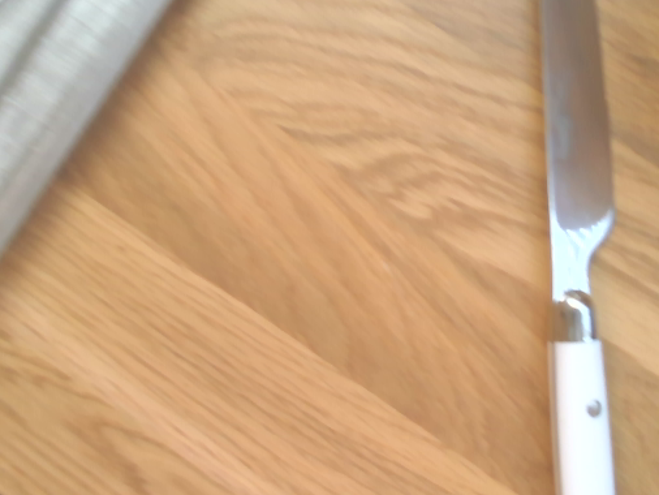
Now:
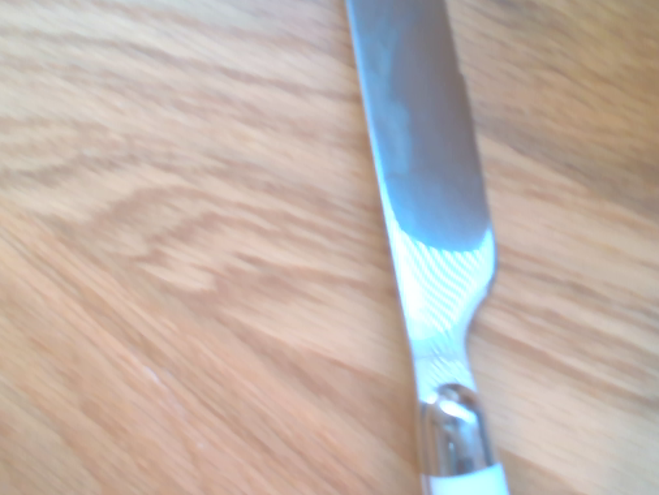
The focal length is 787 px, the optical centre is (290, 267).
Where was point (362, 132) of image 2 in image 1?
[538, 131]
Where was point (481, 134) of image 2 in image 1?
[614, 140]
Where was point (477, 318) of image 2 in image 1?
[596, 253]
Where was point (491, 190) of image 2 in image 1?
[616, 175]
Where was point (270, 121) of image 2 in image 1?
[480, 119]
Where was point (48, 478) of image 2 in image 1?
[316, 321]
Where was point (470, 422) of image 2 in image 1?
[585, 313]
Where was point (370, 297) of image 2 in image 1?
[529, 234]
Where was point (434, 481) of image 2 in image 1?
[557, 344]
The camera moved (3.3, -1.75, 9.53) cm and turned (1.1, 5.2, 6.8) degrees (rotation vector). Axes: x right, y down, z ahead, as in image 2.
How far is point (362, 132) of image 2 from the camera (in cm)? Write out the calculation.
Same point in image 1: (538, 131)
Lens distortion: small
Corrected for the turn = (538, 131) rotated by (-1.1, -5.2, -6.8) degrees = (445, 126)
Parallax in x = 445 - 362 = 83 px
Pixels from centre = 445 - 290 = 155 px
Depth = (focal length × move right - pixels from centre × move ahead) / parallax = (787 × 3.3 - 155 × 9.53) / 83 = (2597.1 - 1477.15) / 83 = 1119.95 / 83 = 13.5 cm
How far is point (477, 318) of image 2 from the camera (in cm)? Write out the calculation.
Same point in image 1: (596, 253)
Lens distortion: small
Corrected for the turn = (596, 253) rotated by (-1.1, -5.2, -6.8) degrees = (514, 237)
Parallax in y = 237 - 318 = -81 px
Pixels from centre = 237 - 267 = -30 px
Depth = (focal length × move down - pixels from centre × move ahead) / parallax = (787 × (-1.75) - (-30) × 9.53) / (-81) = (-1377.25 - (-285.9)) / (-81) = -1091.35 / (-81) = 13.5 cm
